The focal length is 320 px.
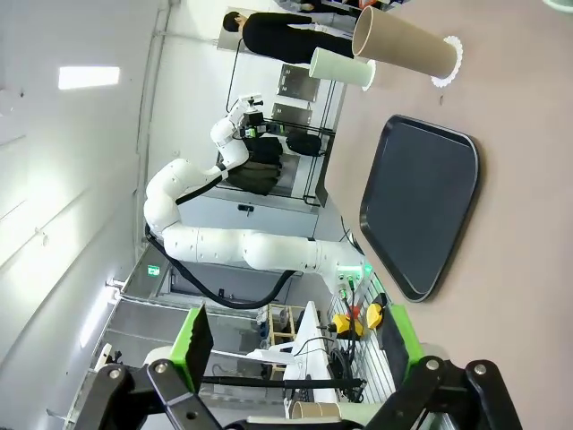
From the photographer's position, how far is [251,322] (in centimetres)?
389.5

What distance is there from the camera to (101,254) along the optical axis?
328.3cm

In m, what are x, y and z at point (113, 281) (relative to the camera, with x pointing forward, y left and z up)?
(3.677, 2.225, -0.703)

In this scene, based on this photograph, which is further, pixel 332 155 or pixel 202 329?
pixel 332 155

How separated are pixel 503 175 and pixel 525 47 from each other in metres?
0.17

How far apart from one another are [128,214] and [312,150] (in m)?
2.61

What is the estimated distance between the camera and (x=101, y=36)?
2.15 metres

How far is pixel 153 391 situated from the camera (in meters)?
0.09

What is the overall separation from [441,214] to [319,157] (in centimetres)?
410.8

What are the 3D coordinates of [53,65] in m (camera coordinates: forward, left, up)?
(1.644, 1.652, 1.127)

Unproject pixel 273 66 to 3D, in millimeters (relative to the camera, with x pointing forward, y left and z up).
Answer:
(3838, 191, 2054)

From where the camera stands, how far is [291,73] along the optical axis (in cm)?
388.7

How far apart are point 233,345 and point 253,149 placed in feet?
7.88

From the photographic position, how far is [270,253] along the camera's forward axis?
36.76 inches

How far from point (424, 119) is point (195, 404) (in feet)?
1.85

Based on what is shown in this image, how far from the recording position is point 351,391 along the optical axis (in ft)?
2.99

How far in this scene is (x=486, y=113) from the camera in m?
0.36

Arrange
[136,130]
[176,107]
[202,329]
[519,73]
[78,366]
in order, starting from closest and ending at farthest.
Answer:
[202,329], [519,73], [78,366], [136,130], [176,107]

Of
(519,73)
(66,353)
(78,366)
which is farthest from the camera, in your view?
(78,366)

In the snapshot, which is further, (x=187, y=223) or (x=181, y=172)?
(x=187, y=223)

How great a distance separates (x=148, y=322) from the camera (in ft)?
11.13

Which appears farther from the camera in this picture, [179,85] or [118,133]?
[179,85]

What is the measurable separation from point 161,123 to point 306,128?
1.98 metres
